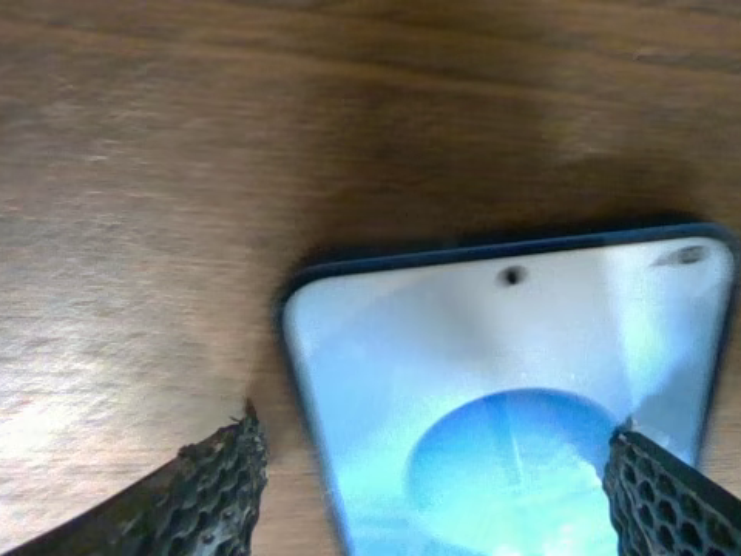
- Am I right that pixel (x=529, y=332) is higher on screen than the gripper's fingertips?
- Yes
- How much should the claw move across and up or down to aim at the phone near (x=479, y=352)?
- Right: 1 centimeter, up: 2 centimeters
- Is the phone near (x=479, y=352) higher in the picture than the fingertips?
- Yes
